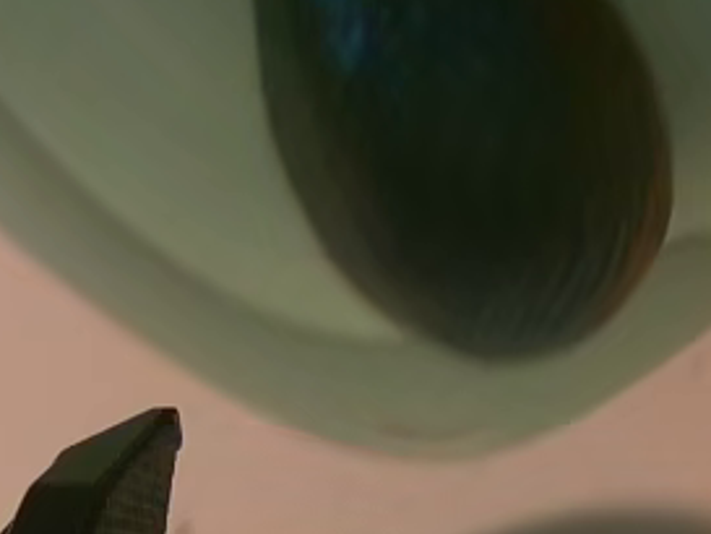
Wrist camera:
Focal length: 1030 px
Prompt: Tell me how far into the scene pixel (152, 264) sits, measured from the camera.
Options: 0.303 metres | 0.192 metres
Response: 0.192 metres

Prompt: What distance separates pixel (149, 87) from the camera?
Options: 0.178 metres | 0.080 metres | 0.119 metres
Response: 0.178 metres

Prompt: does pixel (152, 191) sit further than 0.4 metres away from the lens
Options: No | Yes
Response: No

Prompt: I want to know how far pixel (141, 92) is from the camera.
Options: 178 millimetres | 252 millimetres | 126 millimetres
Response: 178 millimetres

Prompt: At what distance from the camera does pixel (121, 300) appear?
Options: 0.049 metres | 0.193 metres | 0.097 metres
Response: 0.193 metres

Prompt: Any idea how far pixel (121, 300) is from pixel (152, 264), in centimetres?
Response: 0.9 centimetres

